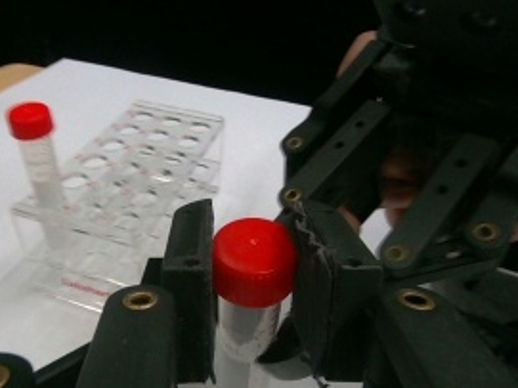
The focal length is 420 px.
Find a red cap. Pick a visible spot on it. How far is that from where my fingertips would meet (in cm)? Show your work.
Where the fingertips would meet: pixel (249, 249), depth: about 11.4 cm
Red cap: pixel (255, 249), depth: about 10.3 cm
Ahead = object depth - fingertip depth = 10.3 - 11.4 = -1.1 cm
Right of the fingertips: about 0.1 cm
Down from the fingertips: about -0.1 cm
Total distance = sqrt(ahead^2 + right^2 + down^2) = sqrt((-1.1)^2 + 0.1^2 + (-0.1)^2) = 1.1 cm
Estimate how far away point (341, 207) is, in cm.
16.3
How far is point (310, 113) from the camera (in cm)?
15.9
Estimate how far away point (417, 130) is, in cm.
14.4
